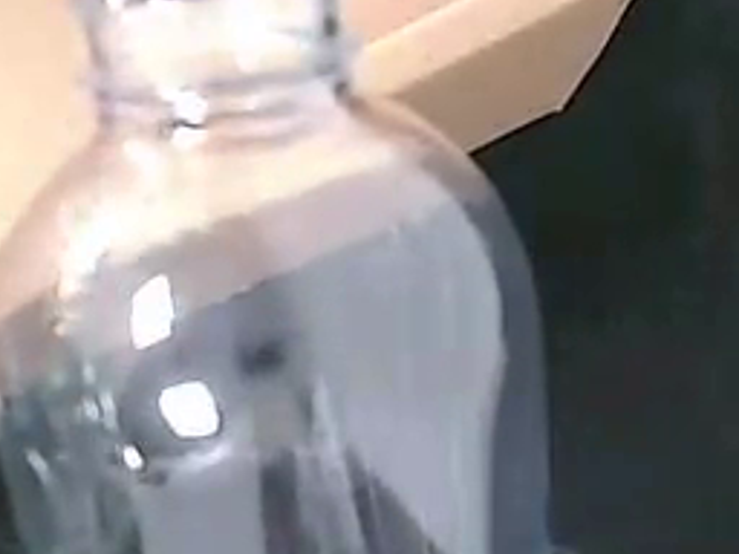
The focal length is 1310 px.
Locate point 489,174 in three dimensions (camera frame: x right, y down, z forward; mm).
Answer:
(19, -16, 213)

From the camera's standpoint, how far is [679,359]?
20.9 centimetres

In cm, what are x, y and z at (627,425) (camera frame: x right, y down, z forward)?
(4.1, 2.4, 20.7)

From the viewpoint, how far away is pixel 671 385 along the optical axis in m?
0.21

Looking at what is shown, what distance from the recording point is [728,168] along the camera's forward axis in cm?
21.5

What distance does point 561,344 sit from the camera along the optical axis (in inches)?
8.23

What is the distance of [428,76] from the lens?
162mm

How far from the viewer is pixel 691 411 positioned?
20.8cm

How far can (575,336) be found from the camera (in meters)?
0.21

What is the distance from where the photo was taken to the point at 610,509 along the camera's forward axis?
20.5cm

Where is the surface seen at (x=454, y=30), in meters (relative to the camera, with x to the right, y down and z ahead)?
(0.010, -0.029, 0.161)

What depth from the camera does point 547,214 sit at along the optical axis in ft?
0.70
